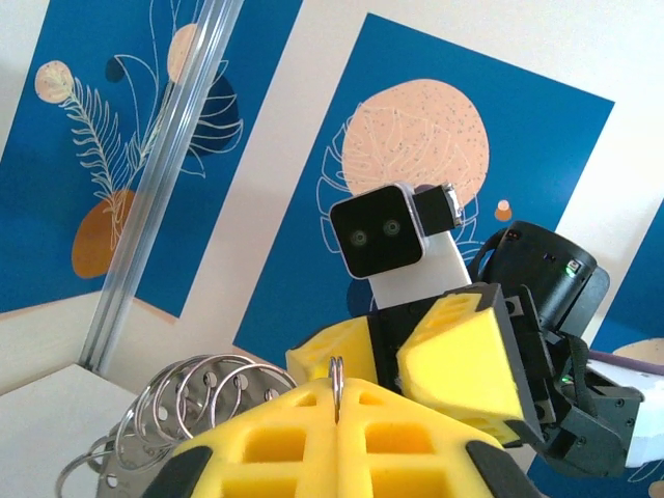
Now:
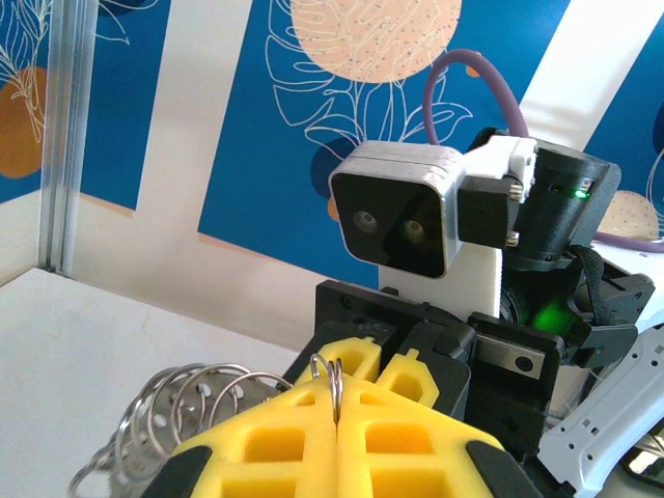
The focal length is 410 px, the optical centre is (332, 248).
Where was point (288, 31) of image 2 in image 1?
[338, 175]
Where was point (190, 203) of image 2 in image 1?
[230, 317]
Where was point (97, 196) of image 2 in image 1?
[147, 302]
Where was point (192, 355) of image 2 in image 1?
hidden
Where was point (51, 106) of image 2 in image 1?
[130, 221]
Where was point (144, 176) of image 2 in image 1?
[194, 288]
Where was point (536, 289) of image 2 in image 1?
moved
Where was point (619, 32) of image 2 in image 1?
[635, 192]
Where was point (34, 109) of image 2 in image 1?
[117, 222]
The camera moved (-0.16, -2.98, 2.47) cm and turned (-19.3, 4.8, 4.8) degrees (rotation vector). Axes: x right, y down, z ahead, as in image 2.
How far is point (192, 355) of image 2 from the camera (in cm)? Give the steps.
In image 1: hidden, so can't triangulate
Depth: about 62.1 cm
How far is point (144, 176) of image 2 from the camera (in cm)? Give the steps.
In image 1: (194, 288)
Lens distortion: small
Without the rotation = (194, 288) rotated by (19.3, -4.8, -4.8) degrees = (149, 161)
Shift in y = 161 - 176 = -15 px
Pixels from centre = 161 - 248 = -87 px
Depth = (focal length * move down - pixels from centre * move ahead) / shift = (410 * (-2.98) - (-87) * 2.47) / (-15) = (-1221.8 - (-214.89)) / (-15) = -1006.91 / (-15) = 67.1 cm
